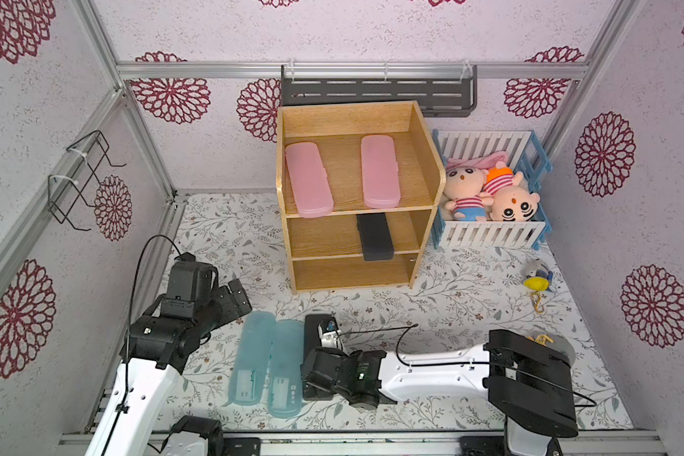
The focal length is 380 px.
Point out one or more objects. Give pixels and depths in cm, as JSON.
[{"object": "yellow grey keychain toy", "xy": [538, 282], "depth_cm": 97.0}, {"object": "blue white toy crib", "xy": [497, 190], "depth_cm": 106.5}, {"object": "orange hat plush doll", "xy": [506, 198], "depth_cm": 104.4}, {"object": "pink striped plush doll", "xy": [464, 176], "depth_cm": 104.9}]
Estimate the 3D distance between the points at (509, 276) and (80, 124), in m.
1.133
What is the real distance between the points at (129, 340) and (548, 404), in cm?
52.5
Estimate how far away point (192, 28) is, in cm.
88.8
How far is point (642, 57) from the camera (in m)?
0.814
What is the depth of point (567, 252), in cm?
108.6
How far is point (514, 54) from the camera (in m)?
0.946
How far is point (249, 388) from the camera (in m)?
0.826
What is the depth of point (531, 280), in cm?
98.7
